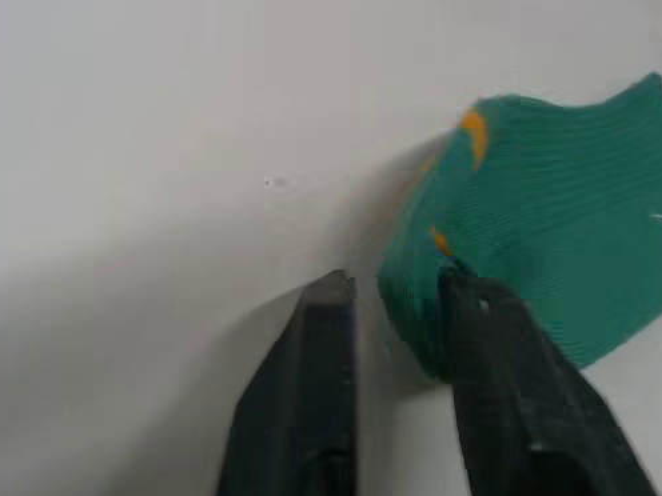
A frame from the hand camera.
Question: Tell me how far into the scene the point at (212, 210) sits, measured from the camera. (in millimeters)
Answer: 106 millimeters

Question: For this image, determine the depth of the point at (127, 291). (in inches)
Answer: 3.6 inches

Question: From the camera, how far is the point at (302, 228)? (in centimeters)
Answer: 11.1 centimeters

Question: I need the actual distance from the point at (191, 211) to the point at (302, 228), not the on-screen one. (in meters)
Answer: 0.022 meters

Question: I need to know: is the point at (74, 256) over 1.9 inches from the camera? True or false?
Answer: true

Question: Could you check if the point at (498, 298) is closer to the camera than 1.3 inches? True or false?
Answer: false

